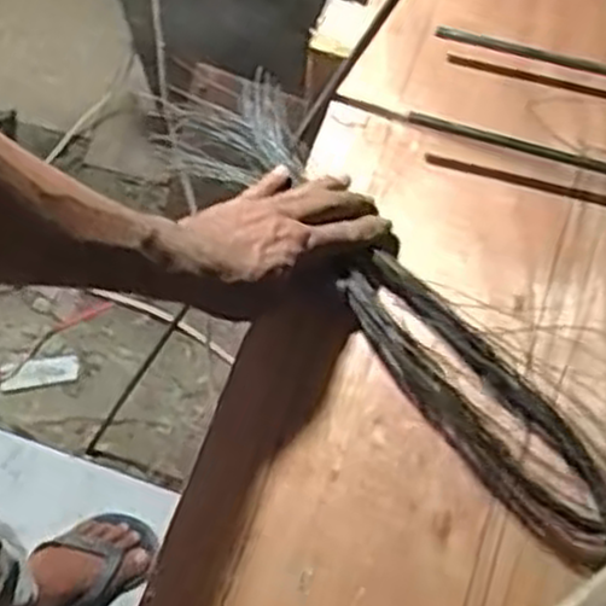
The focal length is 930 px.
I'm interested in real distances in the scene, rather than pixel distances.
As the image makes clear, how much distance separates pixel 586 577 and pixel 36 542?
871 mm

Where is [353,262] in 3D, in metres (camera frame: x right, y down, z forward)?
(0.035, -0.029, 0.674)

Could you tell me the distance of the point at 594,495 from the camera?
2.066ft

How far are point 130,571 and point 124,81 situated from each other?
0.822 meters

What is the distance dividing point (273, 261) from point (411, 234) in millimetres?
143

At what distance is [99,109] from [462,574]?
4.095 feet

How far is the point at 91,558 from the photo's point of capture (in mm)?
1279

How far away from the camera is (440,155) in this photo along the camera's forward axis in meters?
0.724

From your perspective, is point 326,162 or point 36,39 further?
point 36,39

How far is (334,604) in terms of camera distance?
0.616 metres

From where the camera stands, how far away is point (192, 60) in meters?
1.188

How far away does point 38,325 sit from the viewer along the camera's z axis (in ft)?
4.858

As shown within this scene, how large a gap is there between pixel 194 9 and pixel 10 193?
2.431 ft

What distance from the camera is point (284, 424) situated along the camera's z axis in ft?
2.168

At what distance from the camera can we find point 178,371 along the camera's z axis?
1.448 meters

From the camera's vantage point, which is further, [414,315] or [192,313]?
[192,313]

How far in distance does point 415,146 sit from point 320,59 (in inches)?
4.38

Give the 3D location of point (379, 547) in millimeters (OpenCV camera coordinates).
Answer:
(49, 158, 627)

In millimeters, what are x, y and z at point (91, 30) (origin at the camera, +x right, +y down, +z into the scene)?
(-379, -488, 1618)

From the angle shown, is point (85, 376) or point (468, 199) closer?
point (468, 199)

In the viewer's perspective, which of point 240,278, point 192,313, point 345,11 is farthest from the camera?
point 192,313

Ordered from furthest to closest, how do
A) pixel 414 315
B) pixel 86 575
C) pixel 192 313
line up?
1. pixel 192 313
2. pixel 86 575
3. pixel 414 315

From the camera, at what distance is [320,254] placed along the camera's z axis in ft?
2.083
